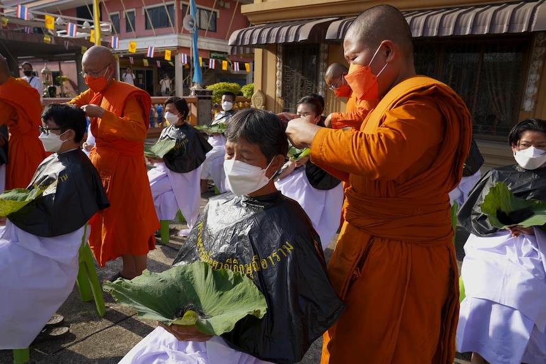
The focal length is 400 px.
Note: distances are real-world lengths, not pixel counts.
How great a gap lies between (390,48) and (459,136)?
16.1 inches

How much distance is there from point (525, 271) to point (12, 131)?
4.33 m

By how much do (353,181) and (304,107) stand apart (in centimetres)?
242

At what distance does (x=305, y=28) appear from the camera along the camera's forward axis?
25.2 ft

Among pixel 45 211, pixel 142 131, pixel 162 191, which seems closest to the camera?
pixel 45 211

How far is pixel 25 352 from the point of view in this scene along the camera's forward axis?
249cm

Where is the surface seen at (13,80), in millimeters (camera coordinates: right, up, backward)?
(-2408, 947, -3721)

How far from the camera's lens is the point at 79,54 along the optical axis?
53.7 feet

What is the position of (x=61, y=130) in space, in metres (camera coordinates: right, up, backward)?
(-1.44, 0.35, -2.73)

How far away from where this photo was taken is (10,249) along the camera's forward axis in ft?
7.86

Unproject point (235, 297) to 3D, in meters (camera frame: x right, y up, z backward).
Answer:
(-0.14, -0.42, -1.47)

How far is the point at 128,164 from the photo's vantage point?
331 centimetres

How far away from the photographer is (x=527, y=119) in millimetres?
2859

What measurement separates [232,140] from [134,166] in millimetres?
1956

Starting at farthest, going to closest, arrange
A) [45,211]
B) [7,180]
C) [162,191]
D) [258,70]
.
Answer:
[258,70] > [162,191] > [7,180] > [45,211]

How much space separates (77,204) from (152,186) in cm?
201

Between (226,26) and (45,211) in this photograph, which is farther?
(226,26)

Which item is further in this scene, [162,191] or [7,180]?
[162,191]

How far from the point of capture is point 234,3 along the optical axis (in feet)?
73.9

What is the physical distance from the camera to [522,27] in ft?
17.9

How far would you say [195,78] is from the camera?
36.3 ft

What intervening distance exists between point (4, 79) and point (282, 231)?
11.4ft

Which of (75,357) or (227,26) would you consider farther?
(227,26)
